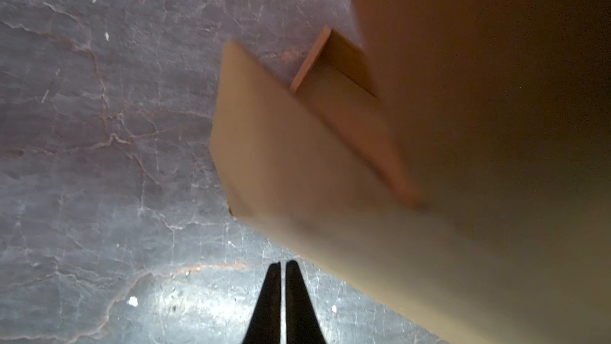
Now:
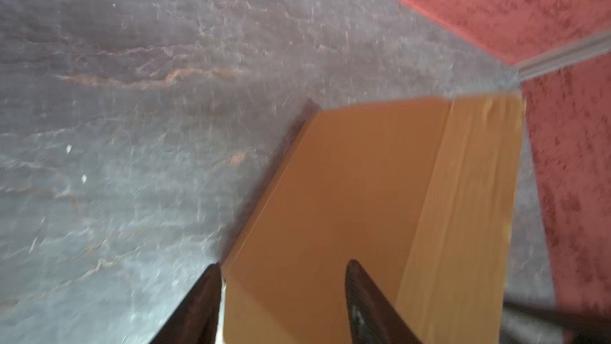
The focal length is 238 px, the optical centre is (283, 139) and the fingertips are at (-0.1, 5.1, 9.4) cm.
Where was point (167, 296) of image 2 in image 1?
[184, 199]
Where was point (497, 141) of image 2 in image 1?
out of view
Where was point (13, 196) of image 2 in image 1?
[31, 38]
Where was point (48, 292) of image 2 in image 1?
[54, 153]
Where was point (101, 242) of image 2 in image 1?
[117, 114]
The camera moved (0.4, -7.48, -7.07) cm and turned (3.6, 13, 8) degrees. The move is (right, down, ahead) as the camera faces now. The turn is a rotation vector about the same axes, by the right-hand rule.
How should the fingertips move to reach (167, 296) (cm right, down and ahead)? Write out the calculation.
In image 1: (184, 199)
Lens distortion: small, but non-square pixels can throw off triangulation
Depth ≈ 22.8 cm
Right of the camera ≈ -11.1 cm
Down from the camera ≈ 14.1 cm
From the fingertips = (right, down, depth) - fingertips = (-11.1, 14.1, 22.8) - (-0.1, 5.1, 9.4) = (-11.0, 9.0, 13.4) cm
If I closed now, would that point be between the fingertips? no
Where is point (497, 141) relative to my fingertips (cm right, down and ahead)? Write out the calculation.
In image 1: out of view, so can't triangulate
Depth ≈ 15.0 cm
Right of the camera = (x - centre x) * depth / focal length = (497 - 283) * 15.0 / 238 = 13.5 cm
Down from the camera = (y - centre y) * depth / focal length = (141 - 139) * 15.0 / 238 = 0.1 cm
From the fingertips = (right, down, depth) - fingertips = (13.5, 0.1, 15.0) - (-0.1, 5.1, 9.4) = (13.6, -5.0, 5.6) cm
If I closed now, would that point be between the fingertips? no
